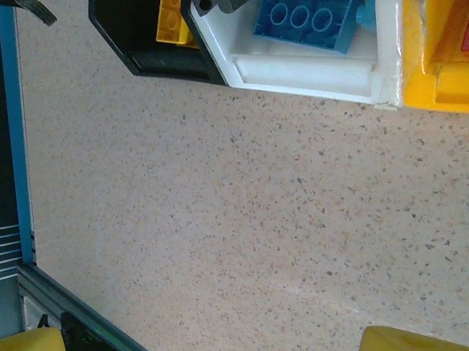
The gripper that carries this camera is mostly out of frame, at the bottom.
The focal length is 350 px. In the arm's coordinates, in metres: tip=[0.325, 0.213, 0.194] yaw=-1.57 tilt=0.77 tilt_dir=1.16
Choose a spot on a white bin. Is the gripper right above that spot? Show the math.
White bin: at (302, 75)
Going straight down, the gripper lands at: (395, 230)
Offset right in the image ≈ -0.048 m
Offset up in the image ≈ 0.098 m
Image right, in the arm's axes = (cos(yaw), sin(yaw)) = (cos(-1.57), sin(-1.57)) = (0.001, -1.000)
Image up, in the arm's axes = (-sin(yaw), cos(yaw)) = (1.000, 0.001)
Move = offset right × image right + offset up × image up = -0.048 × (0.001, -1.000) + 0.098 × (1.000, 0.001) = (0.098, 0.048) m
New position = tip + move = (0.325, 0.213) + (0.098, 0.048) = (0.423, 0.261) m
Length of the move = √(0.098² + 0.048²) = 0.109 m
Lined up (within 0.02 m)? 0.109 ≥ 0.02, so no
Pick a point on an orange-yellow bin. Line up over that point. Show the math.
Orange-yellow bin: at (452, 84)
Going straight down, the gripper lands at: (395, 230)
Offset right in the image ≈ 0.030 m
Offset up in the image ≈ 0.082 m
Image right, in the arm's axes = (cos(yaw), sin(yaw)) = (cos(-1.57), sin(-1.57)) = (0.001, -1.000)
Image up, in the arm's axes = (-sin(yaw), cos(yaw)) = (1.000, 0.001)
Move = offset right × image right + offset up × image up = 0.030 × (0.001, -1.000) + 0.082 × (1.000, 0.001) = (0.082, -0.030) m
New position = tip + move = (0.325, 0.213) + (0.082, -0.030) = (0.407, 0.183) m
Length of the move = √(0.082² + (-0.030)²) = 0.087 m
Already lined up (within 0.02 m)? 0.087 ≥ 0.02, so no
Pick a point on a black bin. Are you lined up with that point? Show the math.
Black bin: at (147, 53)
Going straight down, the gripper lands at: (395, 230)
Offset right in the image ≈ -0.191 m
Offset up in the image ≈ 0.137 m
Image right, in the arm's axes = (cos(yaw), sin(yaw)) = (cos(-1.57), sin(-1.57)) = (0.001, -1.000)
Image up, in the arm's axes = (-sin(yaw), cos(yaw)) = (1.000, 0.001)
Move = offset right × image right + offset up × image up = -0.191 × (0.001, -1.000) + 0.137 × (1.000, 0.001) = (0.137, 0.191) m
New position = tip + move = (0.325, 0.213) + (0.137, 0.191) = (0.462, 0.404) m
Length of the move = √(0.137² + 0.191²) = 0.235 m
Lined up (within 0.02 m)? 0.235 ≥ 0.02, so no
